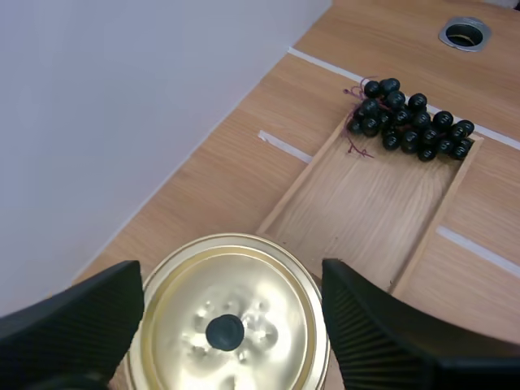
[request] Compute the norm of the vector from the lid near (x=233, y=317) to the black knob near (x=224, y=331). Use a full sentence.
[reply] As the crow flies, the lid near (x=233, y=317) to the black knob near (x=224, y=331) is 1.1 cm.
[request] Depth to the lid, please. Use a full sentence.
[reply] The distance from the camera to the lid is 22.2 cm.
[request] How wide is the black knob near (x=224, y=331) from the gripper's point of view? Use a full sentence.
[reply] From the image, the width of the black knob near (x=224, y=331) is estimated at 2.6 cm.
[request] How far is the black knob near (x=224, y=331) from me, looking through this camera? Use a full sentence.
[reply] The black knob near (x=224, y=331) lies at roughly 21.6 cm from the camera.
